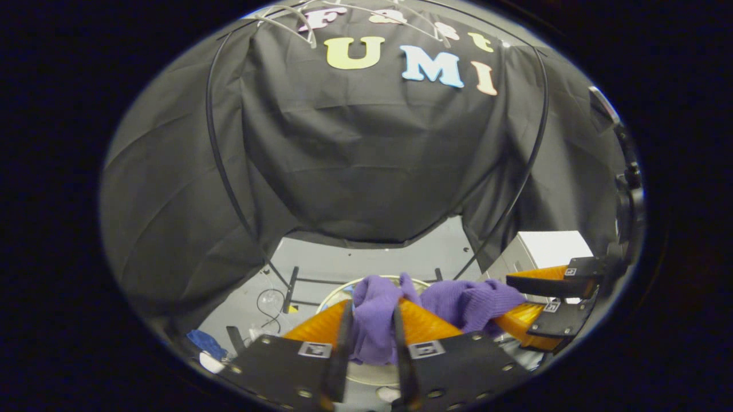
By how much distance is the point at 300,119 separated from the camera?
701 millimetres

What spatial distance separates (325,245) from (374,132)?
3.060ft

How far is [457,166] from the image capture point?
2.833 feet

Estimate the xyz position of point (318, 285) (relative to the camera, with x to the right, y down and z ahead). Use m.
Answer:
(-0.326, 0.581, 1.086)

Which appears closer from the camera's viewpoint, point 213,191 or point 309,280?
point 213,191

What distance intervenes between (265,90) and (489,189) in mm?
1474

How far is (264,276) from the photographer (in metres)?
1.102

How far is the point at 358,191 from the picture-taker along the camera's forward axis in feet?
3.160

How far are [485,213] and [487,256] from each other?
1.335 ft

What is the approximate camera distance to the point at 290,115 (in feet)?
2.255

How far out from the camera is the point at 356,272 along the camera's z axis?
1.161 m

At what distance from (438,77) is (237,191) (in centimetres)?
124.4

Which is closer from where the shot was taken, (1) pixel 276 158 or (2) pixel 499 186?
(1) pixel 276 158

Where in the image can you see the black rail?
(221, 166)

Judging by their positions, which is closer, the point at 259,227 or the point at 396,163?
the point at 396,163

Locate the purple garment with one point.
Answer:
(452,300)

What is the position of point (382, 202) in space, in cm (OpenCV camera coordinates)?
(8.4, -3.4, 101.2)

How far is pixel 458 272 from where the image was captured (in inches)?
46.45

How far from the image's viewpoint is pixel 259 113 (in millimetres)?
679
